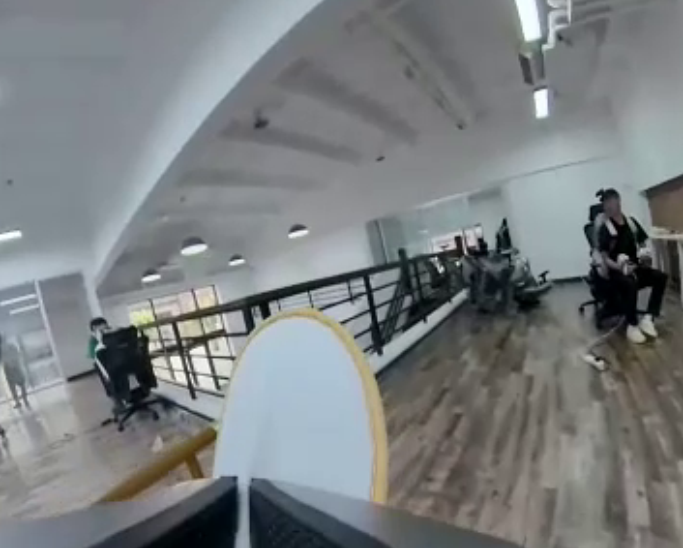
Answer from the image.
<question>Point (415,343) is how far from the camera, in feet?</question>
<answer>11.3 feet.</answer>
<question>Point (227,161): less than 12 feet from camera? Return a boolean.</question>
<answer>False</answer>
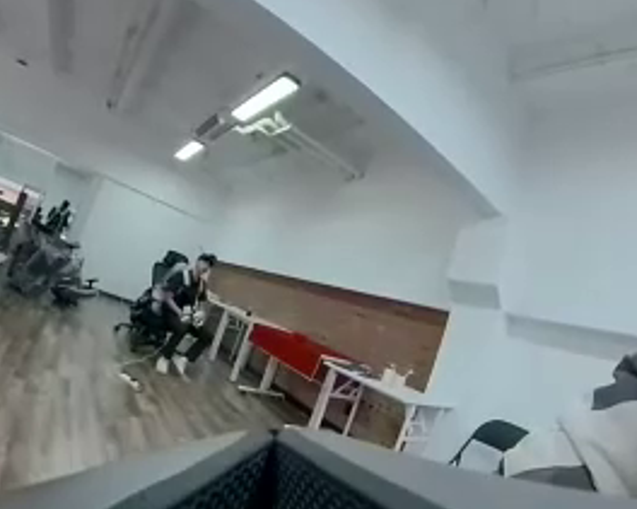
<question>Point (30,350) is how far from the camera, in feet?</question>
<answer>7.2 feet.</answer>
<question>Point (22,413): less than 11 feet from camera? Return a boolean.</question>
<answer>True</answer>
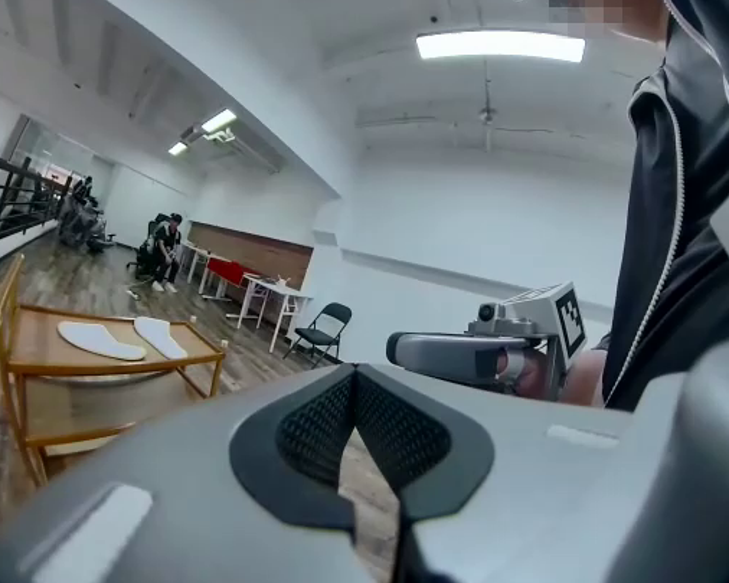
<question>Point (350,228) is how far from the camera, in feet?</question>
<answer>9.0 feet.</answer>
<question>Point (396,156): less than 5.7 feet from camera? Return a boolean.</question>
<answer>False</answer>
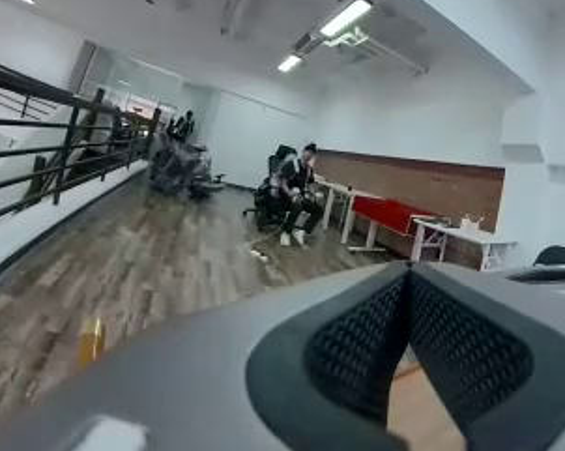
<question>Point (268,53) is how far from the camera, in feet?</question>
<answer>18.4 feet.</answer>
<question>Point (472,90): less than 20 feet from camera? Return a boolean.</question>
<answer>True</answer>
